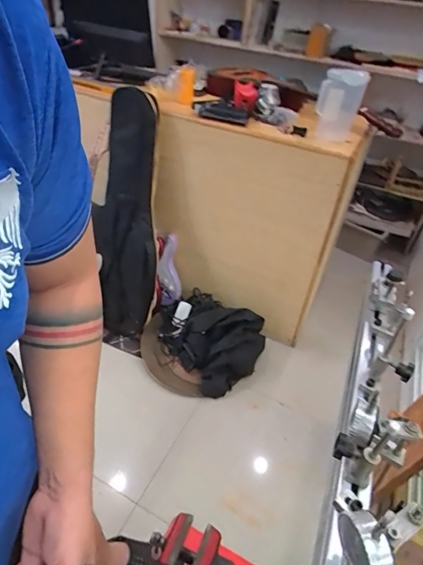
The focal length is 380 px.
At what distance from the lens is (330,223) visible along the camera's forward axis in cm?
144.6

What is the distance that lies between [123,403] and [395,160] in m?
2.270

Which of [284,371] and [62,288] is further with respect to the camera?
[284,371]

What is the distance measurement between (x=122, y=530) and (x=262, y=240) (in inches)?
44.47

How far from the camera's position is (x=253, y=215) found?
1.568 metres

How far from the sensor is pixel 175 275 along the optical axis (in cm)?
189.6

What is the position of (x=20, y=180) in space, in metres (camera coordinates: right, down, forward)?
(-0.117, -0.062, 0.228)

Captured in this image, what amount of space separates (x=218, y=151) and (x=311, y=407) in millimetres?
1094

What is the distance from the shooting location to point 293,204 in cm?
148.0

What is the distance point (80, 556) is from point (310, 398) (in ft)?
4.265

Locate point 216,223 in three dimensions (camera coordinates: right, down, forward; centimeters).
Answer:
(2.3, -25.5, 161.7)

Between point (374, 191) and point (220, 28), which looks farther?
point (374, 191)

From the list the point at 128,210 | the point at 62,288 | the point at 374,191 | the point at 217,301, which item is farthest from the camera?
the point at 374,191

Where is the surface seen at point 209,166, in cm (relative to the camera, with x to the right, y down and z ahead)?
(-0.9, -47.0, 152.4)

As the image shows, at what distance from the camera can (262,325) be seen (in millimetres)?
1803

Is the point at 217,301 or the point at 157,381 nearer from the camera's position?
the point at 157,381

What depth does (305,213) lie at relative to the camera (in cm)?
147.1

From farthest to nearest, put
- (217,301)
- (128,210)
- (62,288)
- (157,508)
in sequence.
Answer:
(217,301), (128,210), (157,508), (62,288)

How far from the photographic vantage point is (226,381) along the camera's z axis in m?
1.622

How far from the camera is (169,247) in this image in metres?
1.829

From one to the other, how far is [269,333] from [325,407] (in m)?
0.437

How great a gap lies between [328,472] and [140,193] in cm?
128.2

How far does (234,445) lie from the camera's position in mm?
1457
